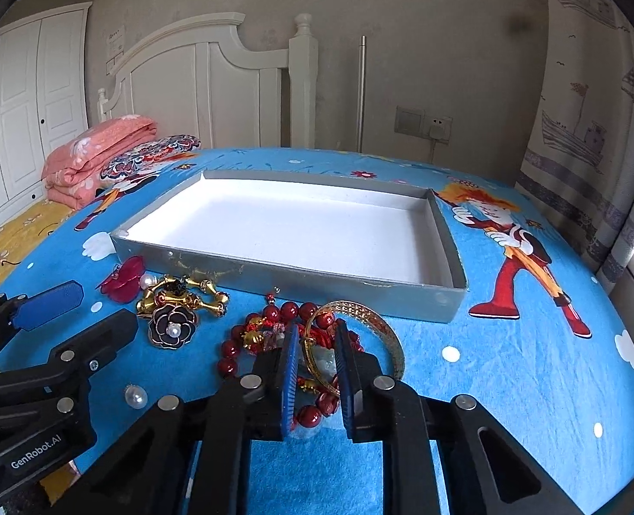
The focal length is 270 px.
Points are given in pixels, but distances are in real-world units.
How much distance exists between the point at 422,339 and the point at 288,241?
14.2 cm

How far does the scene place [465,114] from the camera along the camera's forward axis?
636mm

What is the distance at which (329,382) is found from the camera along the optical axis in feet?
0.41

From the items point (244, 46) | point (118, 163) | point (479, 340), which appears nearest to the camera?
point (479, 340)

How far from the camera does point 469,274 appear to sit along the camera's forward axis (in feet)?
0.70

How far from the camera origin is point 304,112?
0.77m

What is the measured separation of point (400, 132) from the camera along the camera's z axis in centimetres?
75.3

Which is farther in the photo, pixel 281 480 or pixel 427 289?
pixel 427 289

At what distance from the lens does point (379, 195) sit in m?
0.30

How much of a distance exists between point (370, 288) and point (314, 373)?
62 mm

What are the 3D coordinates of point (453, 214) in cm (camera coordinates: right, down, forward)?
(17.7, -5.7, 31.2)

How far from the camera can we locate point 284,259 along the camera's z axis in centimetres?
21.8

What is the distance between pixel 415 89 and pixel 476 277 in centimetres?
71.5

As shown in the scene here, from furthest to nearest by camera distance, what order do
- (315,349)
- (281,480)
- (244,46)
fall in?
(244,46)
(315,349)
(281,480)

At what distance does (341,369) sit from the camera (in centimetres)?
8.9

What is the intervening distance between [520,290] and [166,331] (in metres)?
0.29

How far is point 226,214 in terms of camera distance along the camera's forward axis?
0.28 m

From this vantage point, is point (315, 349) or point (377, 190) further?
point (377, 190)

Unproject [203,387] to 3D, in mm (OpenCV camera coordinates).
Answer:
(-63, 72, 126)

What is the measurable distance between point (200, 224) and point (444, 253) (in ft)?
0.79

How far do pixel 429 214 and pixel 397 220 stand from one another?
0.04 meters

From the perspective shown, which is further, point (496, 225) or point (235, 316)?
point (496, 225)

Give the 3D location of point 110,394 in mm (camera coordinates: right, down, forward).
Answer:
(-127, 82, 110)
